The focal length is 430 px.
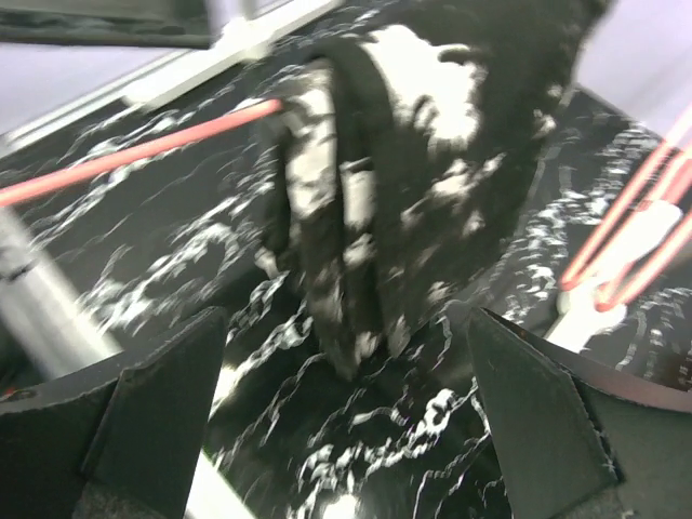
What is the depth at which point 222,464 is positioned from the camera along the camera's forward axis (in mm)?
366

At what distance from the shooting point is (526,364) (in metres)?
0.100

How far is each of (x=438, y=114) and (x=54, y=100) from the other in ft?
1.907

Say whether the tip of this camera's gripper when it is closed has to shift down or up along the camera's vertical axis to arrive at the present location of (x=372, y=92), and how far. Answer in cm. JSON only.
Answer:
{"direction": "up", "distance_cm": 8.6}

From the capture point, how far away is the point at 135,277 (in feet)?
1.425

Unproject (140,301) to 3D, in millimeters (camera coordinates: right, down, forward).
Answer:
(-212, 37, 424)

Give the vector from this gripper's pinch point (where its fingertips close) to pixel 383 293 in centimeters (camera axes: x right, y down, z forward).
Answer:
(2.2, -0.2, 10.8)

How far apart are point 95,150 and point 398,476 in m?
0.490

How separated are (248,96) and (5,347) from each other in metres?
0.391

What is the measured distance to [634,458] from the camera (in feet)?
0.204

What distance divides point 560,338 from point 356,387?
0.699 ft

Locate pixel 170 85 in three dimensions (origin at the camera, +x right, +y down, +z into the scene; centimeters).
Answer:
(-22.7, -22.4, 52.8)

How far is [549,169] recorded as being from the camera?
554 millimetres

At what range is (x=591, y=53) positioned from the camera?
23.66 inches

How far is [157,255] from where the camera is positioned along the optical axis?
0.447m

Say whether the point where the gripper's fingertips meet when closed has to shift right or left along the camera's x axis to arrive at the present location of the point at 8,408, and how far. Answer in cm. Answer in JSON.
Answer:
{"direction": "left", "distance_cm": 5.3}

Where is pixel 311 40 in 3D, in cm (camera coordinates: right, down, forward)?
(-5.7, -33.1, 62.2)

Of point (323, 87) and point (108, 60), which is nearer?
point (323, 87)

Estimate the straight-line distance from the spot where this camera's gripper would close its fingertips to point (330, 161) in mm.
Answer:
68

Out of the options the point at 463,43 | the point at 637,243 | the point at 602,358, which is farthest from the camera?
the point at 637,243

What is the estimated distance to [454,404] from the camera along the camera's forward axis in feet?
1.336

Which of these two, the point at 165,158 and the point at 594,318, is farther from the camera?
the point at 165,158

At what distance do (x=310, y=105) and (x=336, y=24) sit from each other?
0.575 metres

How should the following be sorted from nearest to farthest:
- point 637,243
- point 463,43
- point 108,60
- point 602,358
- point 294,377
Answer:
point 463,43 < point 294,377 < point 602,358 < point 637,243 < point 108,60

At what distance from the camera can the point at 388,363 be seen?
1.375ft

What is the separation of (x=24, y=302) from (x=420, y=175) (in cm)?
41.9

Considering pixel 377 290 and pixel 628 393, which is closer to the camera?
pixel 628 393
